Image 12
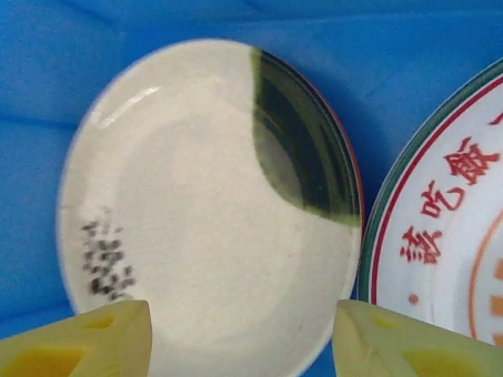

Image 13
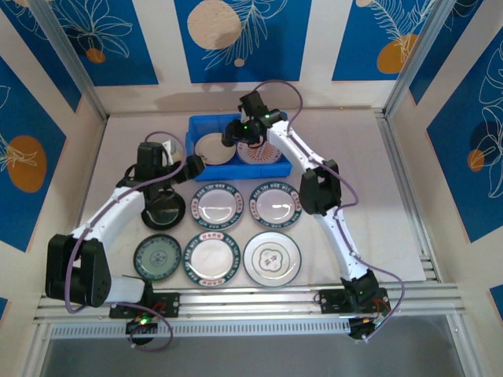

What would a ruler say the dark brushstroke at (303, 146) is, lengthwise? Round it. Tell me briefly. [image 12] Around 6 cm long.
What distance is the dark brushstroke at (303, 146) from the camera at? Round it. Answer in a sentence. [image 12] I'd say 16 cm.
